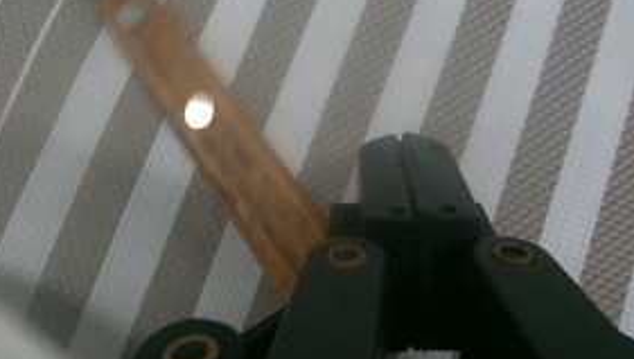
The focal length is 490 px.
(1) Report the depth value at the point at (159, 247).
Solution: 114 mm
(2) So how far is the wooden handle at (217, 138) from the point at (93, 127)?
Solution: 30 mm
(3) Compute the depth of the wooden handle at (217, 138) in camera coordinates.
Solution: 111 mm
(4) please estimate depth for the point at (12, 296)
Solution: 114 mm
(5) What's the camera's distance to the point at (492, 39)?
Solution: 114 mm
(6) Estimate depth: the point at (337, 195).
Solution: 112 mm
